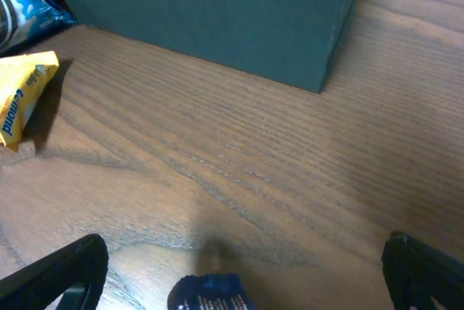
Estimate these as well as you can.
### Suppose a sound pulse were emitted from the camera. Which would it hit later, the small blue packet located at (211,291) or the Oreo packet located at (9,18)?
the Oreo packet

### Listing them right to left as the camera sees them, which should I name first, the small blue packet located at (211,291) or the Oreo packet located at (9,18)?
the small blue packet

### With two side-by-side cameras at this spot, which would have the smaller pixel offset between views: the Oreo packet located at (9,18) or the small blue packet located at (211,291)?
the Oreo packet

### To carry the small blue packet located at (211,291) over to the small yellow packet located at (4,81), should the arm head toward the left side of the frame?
yes

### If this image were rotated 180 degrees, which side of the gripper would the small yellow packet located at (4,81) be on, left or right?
right

